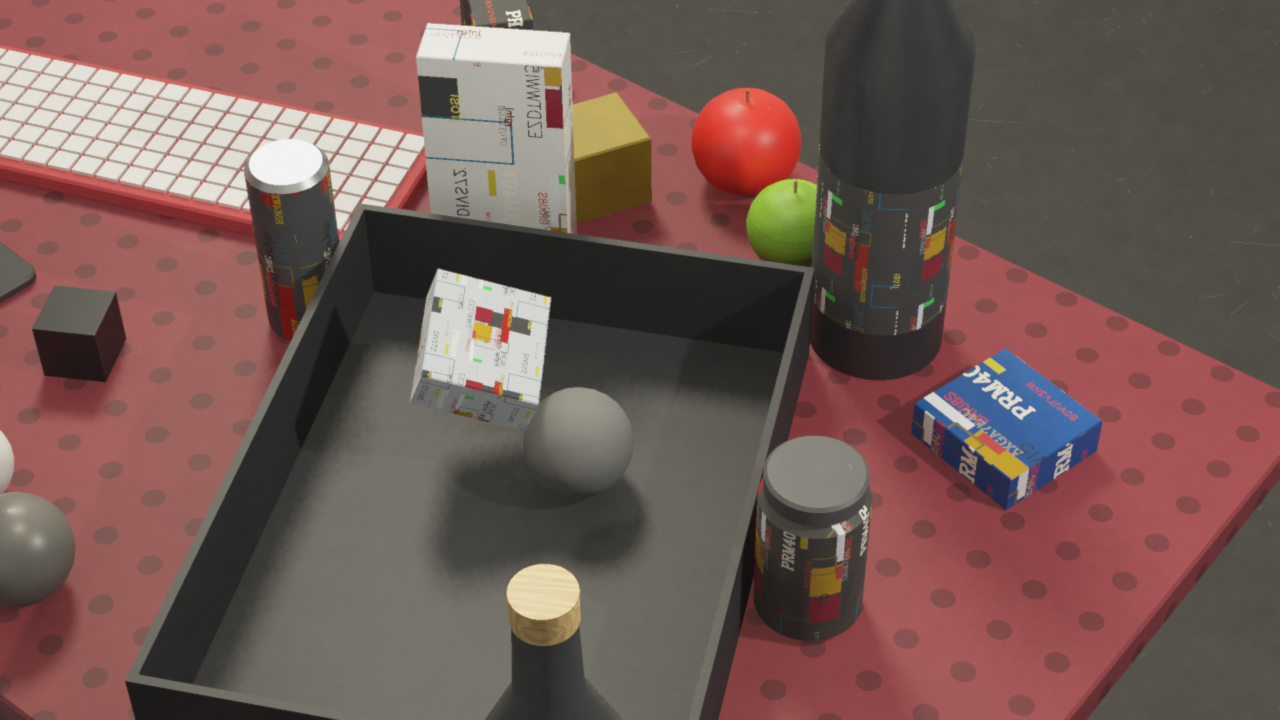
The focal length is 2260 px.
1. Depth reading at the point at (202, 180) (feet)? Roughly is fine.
Roughly 5 feet
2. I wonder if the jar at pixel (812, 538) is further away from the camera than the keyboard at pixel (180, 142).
No
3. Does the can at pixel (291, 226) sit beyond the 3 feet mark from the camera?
Yes
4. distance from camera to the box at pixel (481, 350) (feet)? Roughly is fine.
Roughly 4 feet
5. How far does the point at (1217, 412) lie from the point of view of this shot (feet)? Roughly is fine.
Roughly 5 feet
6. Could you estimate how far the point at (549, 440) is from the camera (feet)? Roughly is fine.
Roughly 4 feet
